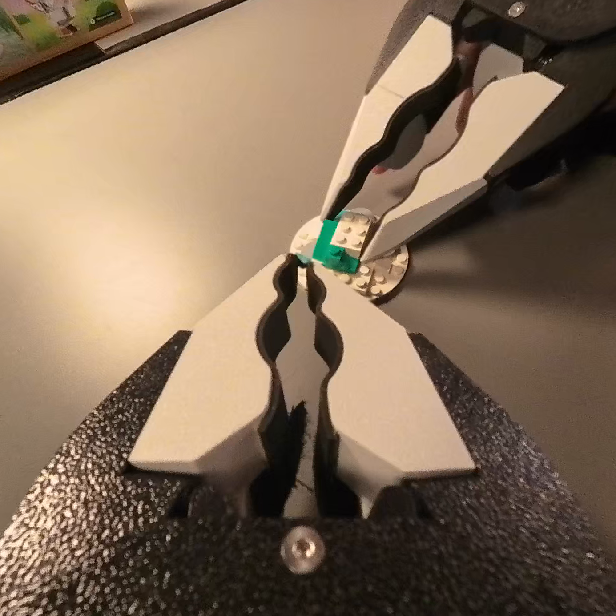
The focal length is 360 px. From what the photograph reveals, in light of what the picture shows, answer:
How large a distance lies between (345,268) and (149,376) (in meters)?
0.12

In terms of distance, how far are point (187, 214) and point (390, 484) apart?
0.20 metres

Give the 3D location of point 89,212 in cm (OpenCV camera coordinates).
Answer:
(-14.2, -6.2, 22.8)

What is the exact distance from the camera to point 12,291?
19.9 centimetres

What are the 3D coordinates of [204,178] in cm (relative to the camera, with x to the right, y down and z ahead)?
(-7.0, -8.8, 23.9)

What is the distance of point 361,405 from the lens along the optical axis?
0.08 metres

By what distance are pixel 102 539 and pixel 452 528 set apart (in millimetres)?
53

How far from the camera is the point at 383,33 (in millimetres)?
325

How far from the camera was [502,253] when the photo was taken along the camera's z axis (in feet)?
0.64

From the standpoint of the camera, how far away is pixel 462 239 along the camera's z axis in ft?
0.66

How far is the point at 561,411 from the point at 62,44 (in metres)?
0.49

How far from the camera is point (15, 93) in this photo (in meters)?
0.31

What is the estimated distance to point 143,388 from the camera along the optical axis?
0.257ft

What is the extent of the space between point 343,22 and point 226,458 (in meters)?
0.41

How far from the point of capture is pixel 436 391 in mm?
80

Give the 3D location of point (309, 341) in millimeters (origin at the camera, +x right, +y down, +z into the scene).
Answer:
(0, 16, 175)

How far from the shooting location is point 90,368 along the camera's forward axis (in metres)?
0.17
